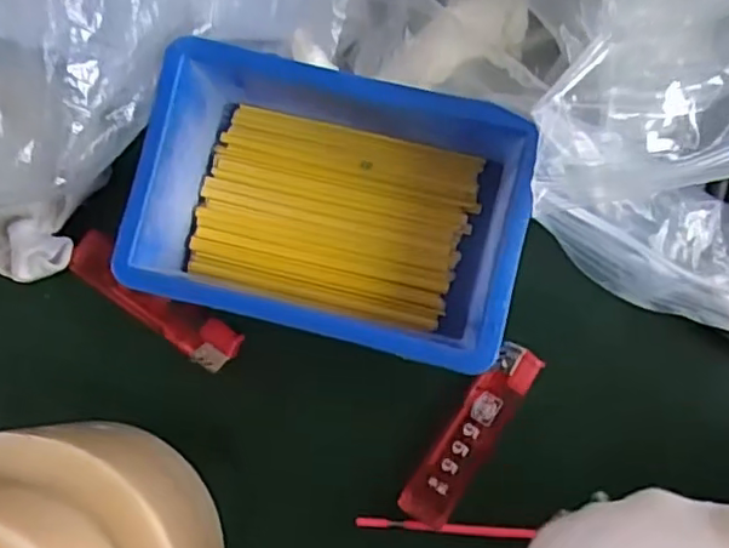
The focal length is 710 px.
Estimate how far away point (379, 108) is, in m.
0.259
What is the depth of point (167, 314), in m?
0.304
